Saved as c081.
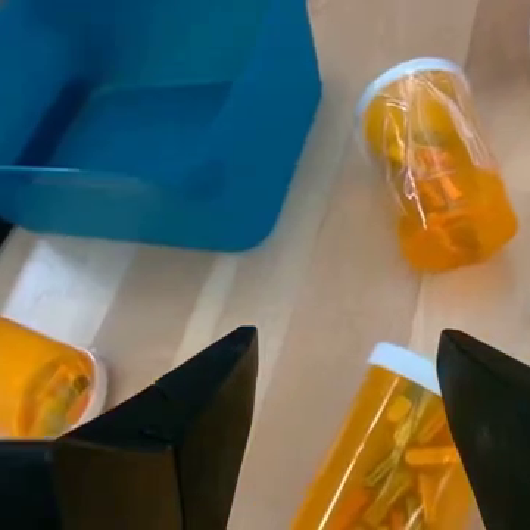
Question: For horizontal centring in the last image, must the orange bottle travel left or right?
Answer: left

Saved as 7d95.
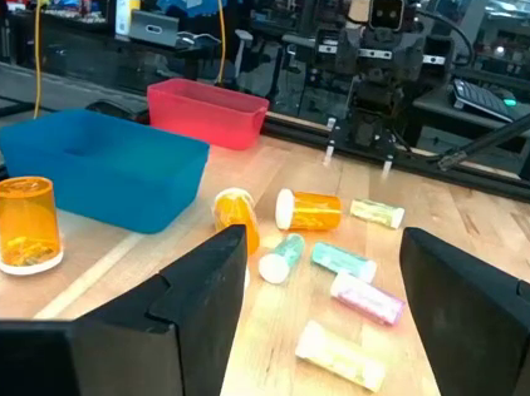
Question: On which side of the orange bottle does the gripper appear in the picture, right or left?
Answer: right

